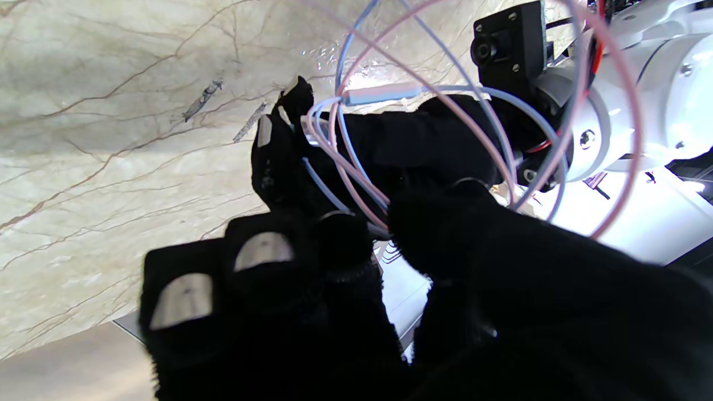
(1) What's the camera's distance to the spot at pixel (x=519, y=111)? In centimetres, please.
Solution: 18.9 centimetres
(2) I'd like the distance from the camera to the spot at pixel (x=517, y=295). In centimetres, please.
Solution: 6.1 centimetres
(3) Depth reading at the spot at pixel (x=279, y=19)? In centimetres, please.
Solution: 22.5 centimetres
